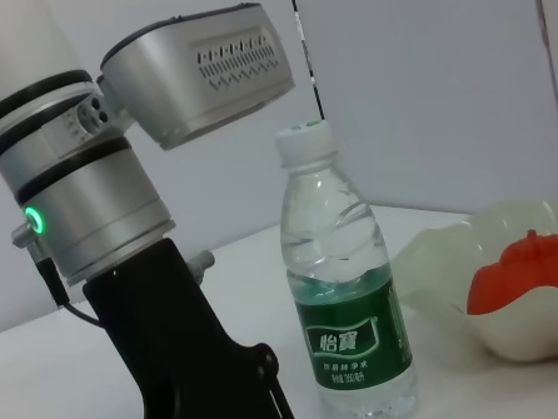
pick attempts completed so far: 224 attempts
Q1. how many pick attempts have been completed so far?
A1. 224 attempts

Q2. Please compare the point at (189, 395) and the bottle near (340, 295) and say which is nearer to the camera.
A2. The nearer one is the point at (189, 395).

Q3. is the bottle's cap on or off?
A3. the cap is on the bottle.

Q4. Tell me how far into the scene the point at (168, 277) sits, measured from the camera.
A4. The camera is 323 mm from the point at (168, 277).

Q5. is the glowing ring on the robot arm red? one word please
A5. no

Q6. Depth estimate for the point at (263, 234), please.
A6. Its depth is about 990 mm.

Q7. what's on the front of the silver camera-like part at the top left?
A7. rows of small vent slots

